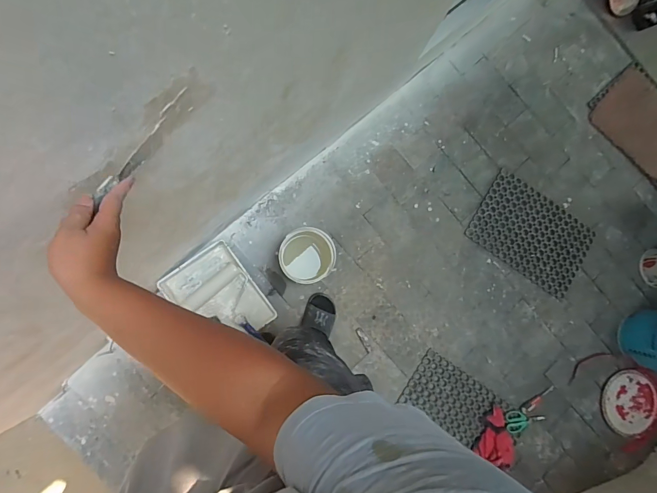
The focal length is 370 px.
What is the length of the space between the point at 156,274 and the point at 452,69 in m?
1.48

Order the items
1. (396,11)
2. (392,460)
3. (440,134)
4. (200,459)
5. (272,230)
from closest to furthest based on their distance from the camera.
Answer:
(392,460), (200,459), (396,11), (272,230), (440,134)

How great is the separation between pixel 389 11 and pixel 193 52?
0.80 meters

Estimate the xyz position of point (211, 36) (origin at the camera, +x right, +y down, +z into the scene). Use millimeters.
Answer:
(-138, -246, 432)

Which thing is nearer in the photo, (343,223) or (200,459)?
(200,459)

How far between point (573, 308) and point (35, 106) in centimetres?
189.8

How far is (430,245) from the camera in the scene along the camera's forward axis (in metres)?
1.53

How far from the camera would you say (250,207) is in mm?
1397

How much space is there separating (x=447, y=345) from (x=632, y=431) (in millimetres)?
890

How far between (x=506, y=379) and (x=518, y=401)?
0.09 metres

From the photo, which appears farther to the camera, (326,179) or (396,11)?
(326,179)

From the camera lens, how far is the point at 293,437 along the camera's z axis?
0.31 m

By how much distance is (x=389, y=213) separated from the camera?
1542 millimetres

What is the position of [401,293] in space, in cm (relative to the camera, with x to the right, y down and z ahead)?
(29.9, 19.4, 151.1)

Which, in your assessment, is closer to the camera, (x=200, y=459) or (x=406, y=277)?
(x=200, y=459)

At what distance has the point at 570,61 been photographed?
1691 millimetres

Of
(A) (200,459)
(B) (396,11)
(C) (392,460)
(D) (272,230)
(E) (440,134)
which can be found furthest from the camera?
(E) (440,134)

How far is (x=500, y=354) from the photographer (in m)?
1.57

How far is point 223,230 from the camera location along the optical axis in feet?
4.61

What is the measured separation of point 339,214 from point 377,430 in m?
1.24

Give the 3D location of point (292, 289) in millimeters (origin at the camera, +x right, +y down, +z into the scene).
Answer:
(-142, 170, 1445)

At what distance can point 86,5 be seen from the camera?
0.29m

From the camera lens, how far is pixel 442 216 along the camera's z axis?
156.6 cm
